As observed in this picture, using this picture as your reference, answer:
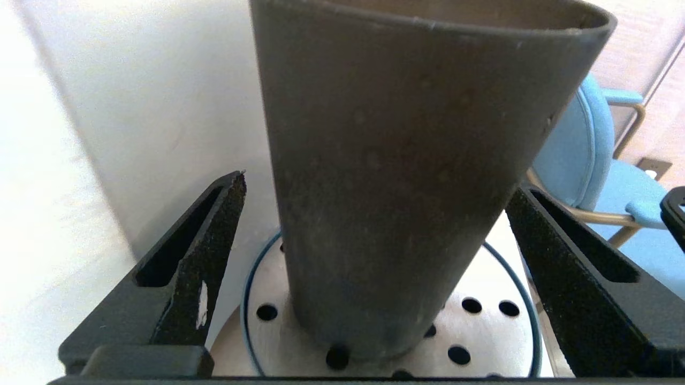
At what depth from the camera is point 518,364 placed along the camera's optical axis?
0.472 ft

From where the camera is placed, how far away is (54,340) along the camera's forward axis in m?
0.120

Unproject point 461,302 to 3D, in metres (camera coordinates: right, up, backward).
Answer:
(0.057, -0.052, -0.169)

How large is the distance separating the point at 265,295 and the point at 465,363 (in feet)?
0.322

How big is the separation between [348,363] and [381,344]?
0.027 meters

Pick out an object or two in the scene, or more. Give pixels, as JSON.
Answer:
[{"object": "cup", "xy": [407, 133]}]

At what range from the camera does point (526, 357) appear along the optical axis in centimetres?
14.5

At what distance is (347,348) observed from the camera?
15.8 cm

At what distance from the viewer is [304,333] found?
0.537 ft

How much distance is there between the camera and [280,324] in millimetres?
164

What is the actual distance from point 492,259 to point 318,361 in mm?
104

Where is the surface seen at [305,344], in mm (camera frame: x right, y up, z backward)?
(-18, -69, -162)

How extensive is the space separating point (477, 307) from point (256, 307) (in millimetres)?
107

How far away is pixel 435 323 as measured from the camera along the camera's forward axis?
6.36 inches

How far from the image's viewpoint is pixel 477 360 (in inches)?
5.77
